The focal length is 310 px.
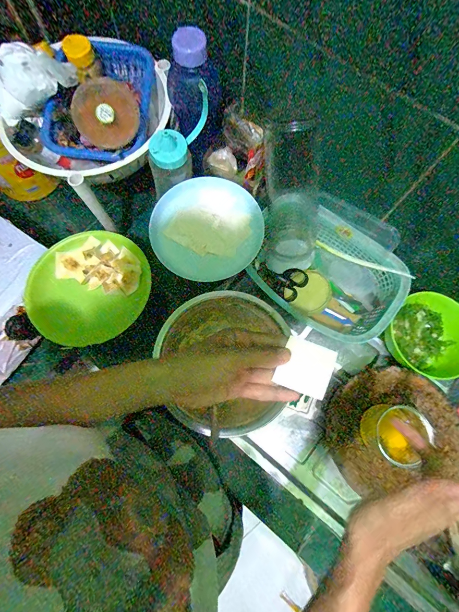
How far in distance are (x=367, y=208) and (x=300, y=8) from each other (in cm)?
29.6

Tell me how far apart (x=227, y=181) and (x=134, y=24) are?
0.296 meters

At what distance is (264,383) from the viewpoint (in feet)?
0.973

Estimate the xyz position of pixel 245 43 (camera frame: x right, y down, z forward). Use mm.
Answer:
(22, -358, 417)

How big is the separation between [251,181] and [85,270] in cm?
32.2

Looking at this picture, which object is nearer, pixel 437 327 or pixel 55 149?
pixel 55 149

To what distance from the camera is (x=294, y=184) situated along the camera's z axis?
523 mm

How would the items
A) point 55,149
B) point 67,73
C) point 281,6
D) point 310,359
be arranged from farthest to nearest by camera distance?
point 55,149, point 67,73, point 281,6, point 310,359

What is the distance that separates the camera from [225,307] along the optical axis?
0.483 metres

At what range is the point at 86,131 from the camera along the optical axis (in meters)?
0.493

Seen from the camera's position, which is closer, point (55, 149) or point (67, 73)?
point (67, 73)

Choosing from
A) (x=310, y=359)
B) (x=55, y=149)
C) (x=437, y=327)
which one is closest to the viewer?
(x=310, y=359)

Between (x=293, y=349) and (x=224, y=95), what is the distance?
15.74 inches

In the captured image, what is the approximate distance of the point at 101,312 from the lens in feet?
1.686

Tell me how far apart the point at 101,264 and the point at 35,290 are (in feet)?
0.406

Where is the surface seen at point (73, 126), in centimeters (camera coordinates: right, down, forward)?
(-24.6, -28.4, 48.3)

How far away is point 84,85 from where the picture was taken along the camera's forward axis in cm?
45.3

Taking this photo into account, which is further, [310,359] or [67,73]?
[67,73]

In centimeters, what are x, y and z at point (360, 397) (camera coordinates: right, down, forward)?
(21.8, 15.2, 50.9)

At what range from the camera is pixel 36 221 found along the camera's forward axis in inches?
31.39

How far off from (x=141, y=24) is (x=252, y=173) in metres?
0.304

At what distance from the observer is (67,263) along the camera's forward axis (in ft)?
1.763

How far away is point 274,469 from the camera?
1.657 ft
